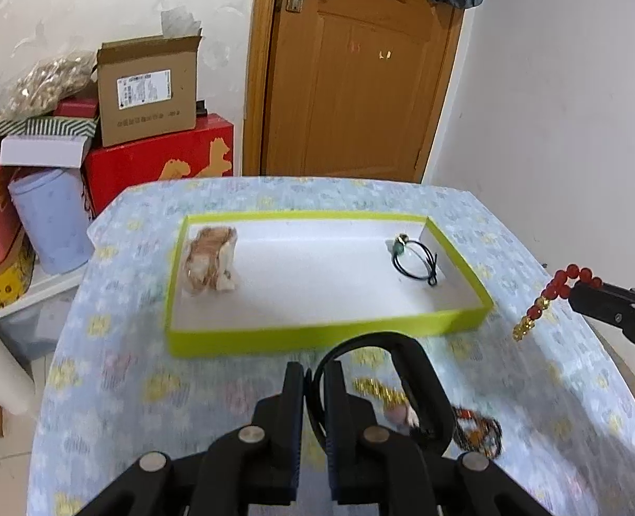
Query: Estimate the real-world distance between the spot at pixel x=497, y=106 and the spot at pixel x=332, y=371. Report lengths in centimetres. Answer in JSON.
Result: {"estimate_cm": 145.7}
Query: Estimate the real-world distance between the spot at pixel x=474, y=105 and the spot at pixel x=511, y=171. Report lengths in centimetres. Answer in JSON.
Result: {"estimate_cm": 35.0}
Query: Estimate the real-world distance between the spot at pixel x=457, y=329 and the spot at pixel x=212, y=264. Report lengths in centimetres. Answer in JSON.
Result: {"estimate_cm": 22.0}
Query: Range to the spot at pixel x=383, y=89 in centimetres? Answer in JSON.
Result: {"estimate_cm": 109.6}
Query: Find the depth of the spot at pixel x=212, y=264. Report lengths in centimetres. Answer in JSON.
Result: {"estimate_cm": 24.2}
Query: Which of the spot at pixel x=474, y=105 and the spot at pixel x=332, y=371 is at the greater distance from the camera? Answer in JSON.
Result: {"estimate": "spot at pixel x=474, y=105"}
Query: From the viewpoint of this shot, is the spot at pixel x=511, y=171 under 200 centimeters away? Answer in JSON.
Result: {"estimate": true}
